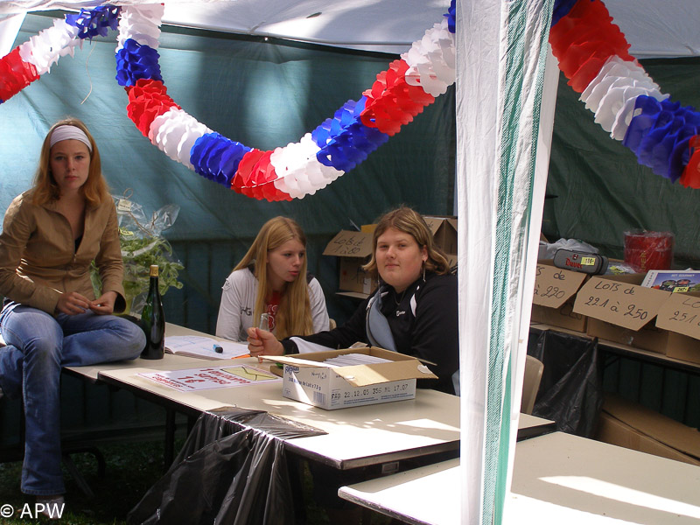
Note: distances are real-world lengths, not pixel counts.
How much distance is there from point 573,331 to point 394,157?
1937mm

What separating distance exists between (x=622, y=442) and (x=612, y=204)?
156cm

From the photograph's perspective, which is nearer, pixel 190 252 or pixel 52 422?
pixel 52 422

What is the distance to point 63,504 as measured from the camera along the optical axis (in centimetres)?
282

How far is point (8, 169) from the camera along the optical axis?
377 centimetres

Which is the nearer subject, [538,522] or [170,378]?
[538,522]

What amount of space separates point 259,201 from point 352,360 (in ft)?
8.37

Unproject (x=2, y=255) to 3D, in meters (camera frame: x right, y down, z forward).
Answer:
(-1.40, -0.03, 3.00)

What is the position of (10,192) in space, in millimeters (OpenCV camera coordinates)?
(-1725, -353, 3775)

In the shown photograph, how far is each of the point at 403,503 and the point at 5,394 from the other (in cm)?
206

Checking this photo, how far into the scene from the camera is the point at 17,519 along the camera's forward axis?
2992 millimetres

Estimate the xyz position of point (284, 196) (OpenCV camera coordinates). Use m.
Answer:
(-0.23, -0.24, 2.67)

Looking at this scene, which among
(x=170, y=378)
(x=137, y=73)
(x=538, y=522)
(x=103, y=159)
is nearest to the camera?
(x=538, y=522)

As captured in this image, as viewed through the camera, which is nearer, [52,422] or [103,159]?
[52,422]

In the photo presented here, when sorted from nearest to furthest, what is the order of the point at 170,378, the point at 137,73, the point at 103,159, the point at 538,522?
the point at 538,522 → the point at 170,378 → the point at 137,73 → the point at 103,159

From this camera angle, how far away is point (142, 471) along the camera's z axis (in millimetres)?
3803

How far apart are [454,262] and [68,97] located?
2.32 meters

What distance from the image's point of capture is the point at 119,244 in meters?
3.40

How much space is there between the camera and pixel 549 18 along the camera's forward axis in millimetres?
1267

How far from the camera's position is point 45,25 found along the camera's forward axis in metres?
3.86

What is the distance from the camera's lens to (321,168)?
2457 millimetres

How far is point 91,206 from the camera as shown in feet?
10.6

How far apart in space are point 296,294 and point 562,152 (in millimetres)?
2145
